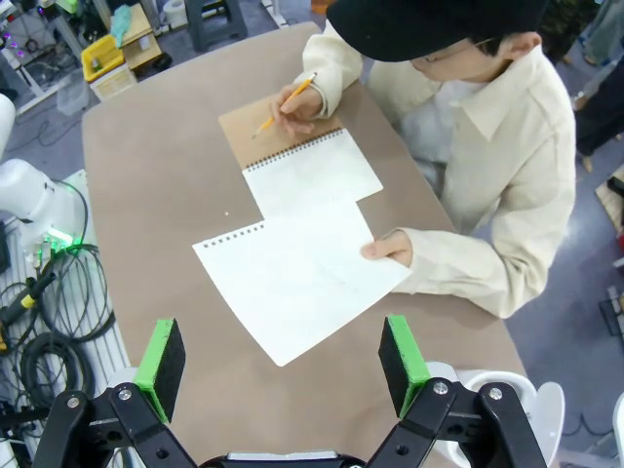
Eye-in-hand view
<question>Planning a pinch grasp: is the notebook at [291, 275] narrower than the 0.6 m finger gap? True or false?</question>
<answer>true</answer>
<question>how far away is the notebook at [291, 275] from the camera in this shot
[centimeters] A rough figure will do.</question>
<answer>56 cm from the camera.</answer>
